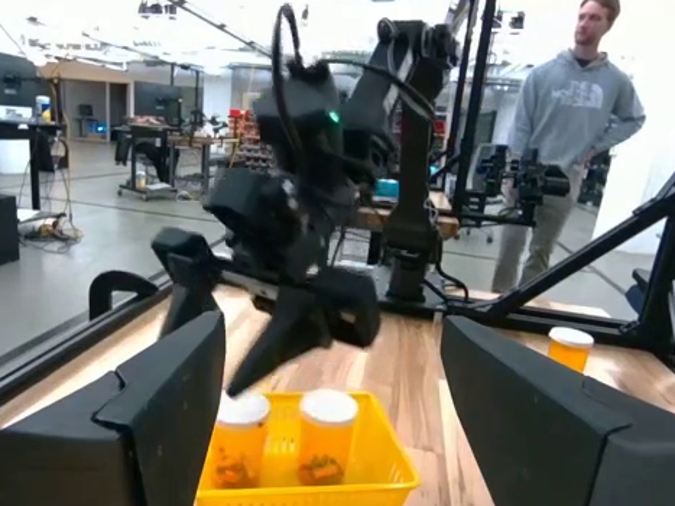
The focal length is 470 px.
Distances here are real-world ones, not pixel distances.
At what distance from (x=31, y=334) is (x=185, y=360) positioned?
2.67 m

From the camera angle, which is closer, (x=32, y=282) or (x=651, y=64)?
(x=32, y=282)

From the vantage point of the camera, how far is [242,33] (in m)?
4.50

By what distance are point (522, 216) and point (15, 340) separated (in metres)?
2.36

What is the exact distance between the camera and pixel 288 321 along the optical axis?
12.18 inches

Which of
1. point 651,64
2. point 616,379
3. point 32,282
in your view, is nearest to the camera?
point 616,379

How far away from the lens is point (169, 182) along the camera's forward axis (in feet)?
16.43

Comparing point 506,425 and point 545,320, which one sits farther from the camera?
point 545,320

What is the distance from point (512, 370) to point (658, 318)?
77.0 cm

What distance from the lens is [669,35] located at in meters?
3.65

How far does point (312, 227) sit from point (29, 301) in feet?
9.53

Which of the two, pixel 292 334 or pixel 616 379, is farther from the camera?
pixel 616 379

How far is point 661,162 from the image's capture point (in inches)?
147.07

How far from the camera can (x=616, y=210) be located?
3884 mm

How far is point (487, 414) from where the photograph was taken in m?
0.09

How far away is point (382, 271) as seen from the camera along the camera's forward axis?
0.88 metres

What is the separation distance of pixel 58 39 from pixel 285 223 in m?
5.16

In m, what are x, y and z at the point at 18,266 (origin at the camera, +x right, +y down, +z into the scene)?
(-2.286, 0.098, 3.147)

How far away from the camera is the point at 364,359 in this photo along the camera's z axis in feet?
2.01

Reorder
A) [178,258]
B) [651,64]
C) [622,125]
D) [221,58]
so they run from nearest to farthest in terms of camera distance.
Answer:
[178,258] → [622,125] → [651,64] → [221,58]

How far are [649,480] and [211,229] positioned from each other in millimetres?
4257

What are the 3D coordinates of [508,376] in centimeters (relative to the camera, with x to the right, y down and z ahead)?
(2.9, 2.1, 8.2)

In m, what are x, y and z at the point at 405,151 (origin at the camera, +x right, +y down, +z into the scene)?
(0.094, -0.144, 0.675)
